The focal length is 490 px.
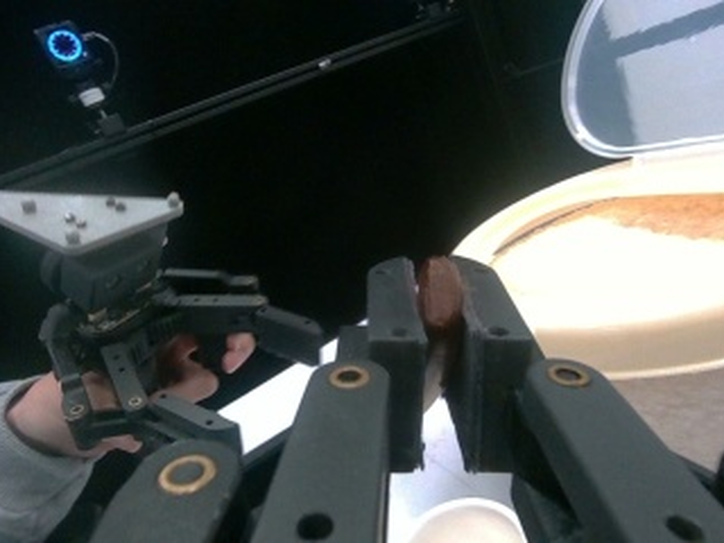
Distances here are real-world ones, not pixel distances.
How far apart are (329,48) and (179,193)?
529 millimetres

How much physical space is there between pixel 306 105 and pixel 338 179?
0.202 meters

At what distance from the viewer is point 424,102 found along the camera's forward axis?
139.9cm

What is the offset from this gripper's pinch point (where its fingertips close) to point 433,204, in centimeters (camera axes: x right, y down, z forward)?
(20.1, -20.5, 134.9)

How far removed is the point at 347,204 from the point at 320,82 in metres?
0.316

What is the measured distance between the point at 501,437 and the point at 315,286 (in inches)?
49.05

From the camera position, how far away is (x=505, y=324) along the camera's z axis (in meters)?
0.080

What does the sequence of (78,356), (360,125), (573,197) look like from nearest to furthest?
(78,356) < (573,197) < (360,125)

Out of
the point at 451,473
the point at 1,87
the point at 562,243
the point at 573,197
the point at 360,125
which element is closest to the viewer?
the point at 562,243

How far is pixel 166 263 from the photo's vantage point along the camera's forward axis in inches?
44.61

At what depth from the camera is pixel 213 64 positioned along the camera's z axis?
1128 millimetres

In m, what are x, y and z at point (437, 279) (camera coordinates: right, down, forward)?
(0.015, 0.002, 0.096)

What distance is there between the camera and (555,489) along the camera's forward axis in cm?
6.6

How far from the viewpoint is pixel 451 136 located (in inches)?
57.40

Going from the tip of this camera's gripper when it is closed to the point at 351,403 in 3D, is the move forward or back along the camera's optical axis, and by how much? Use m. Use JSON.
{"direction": "back", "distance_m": 0.047}

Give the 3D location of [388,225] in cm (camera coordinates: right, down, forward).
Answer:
(7.6, -13.2, 139.9)

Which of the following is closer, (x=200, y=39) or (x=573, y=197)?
(x=573, y=197)

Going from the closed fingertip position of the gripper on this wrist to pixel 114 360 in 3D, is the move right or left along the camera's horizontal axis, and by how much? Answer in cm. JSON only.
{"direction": "left", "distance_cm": 13.1}

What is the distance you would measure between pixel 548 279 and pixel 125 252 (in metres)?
0.213

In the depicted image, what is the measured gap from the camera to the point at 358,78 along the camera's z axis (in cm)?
129.3

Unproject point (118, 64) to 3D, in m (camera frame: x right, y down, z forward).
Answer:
(-0.507, -0.433, 1.045)

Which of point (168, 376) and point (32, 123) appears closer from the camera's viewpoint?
point (168, 376)

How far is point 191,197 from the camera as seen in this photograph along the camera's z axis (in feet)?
3.726

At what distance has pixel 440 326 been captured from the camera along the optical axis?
8.9 centimetres

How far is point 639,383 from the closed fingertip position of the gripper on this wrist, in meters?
0.119

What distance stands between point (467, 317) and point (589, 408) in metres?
0.027

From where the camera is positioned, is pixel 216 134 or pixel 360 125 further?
pixel 360 125
